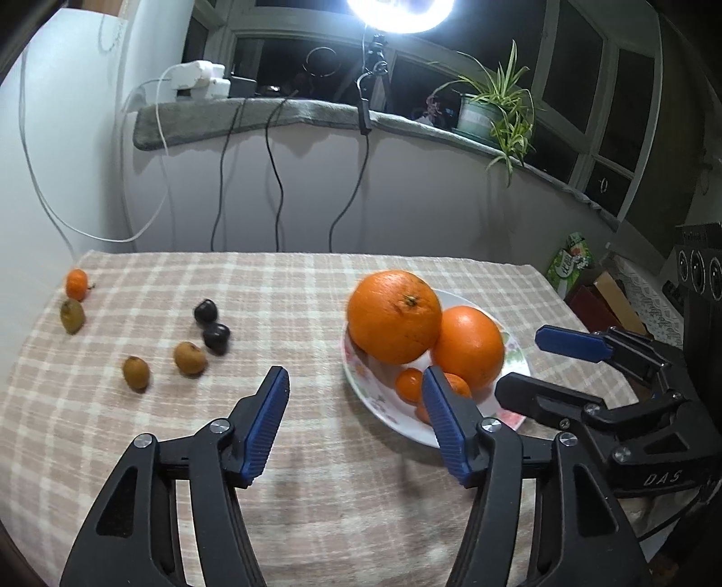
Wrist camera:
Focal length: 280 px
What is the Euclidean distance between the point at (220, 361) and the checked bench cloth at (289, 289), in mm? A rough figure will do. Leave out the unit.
117
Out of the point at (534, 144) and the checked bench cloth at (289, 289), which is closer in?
checked bench cloth at (289, 289)
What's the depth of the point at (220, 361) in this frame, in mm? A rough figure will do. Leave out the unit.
212
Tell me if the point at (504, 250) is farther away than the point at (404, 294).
Yes
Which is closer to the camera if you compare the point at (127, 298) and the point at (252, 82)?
point at (127, 298)
